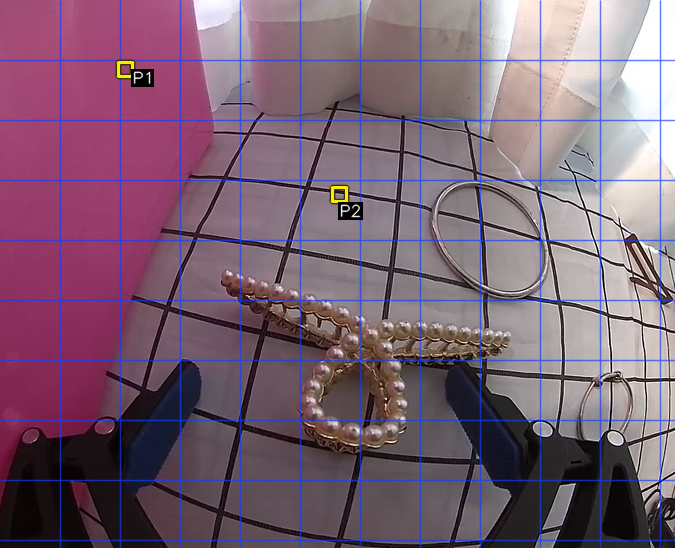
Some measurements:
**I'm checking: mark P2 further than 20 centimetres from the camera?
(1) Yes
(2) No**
2

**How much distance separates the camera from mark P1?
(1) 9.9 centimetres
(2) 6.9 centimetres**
2

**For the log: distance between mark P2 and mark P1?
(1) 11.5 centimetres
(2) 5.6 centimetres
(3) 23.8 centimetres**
1

